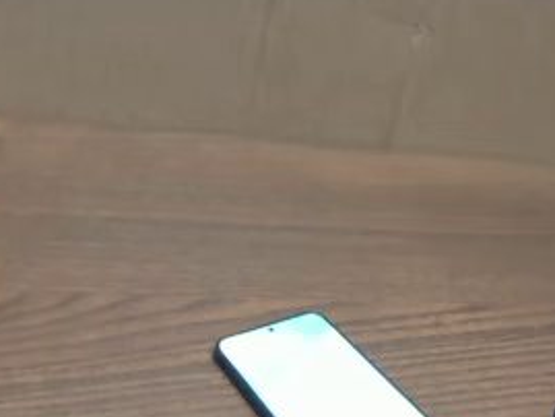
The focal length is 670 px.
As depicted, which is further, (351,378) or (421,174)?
(421,174)

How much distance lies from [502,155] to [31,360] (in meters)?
0.545

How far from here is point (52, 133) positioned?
0.569 m

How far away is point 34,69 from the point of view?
57.3 cm

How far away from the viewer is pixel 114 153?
560 millimetres

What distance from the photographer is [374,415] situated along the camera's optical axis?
0.339 meters

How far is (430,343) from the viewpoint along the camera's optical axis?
1.360ft

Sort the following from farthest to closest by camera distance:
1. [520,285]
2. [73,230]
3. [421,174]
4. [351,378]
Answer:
[421,174] > [520,285] > [73,230] > [351,378]

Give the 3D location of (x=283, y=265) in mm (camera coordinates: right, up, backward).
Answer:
(3, -39, -459)

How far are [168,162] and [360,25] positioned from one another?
8.65 inches

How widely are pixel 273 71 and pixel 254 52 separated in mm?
25

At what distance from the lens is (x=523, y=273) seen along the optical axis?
0.515 m

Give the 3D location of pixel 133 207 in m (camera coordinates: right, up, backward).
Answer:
(-0.106, 0.001, -0.487)

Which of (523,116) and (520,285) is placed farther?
(523,116)

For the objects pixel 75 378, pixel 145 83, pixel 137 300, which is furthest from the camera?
pixel 145 83

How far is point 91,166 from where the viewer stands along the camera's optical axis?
53.3 centimetres

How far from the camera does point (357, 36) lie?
2.055ft

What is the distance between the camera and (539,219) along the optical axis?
602 mm

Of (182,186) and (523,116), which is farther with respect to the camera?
(523,116)

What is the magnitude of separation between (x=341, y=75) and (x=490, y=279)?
24.7cm

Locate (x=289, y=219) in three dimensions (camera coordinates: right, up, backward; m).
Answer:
(0.009, -0.009, -0.517)

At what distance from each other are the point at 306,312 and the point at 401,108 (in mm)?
317

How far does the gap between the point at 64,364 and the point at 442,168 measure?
0.441 meters
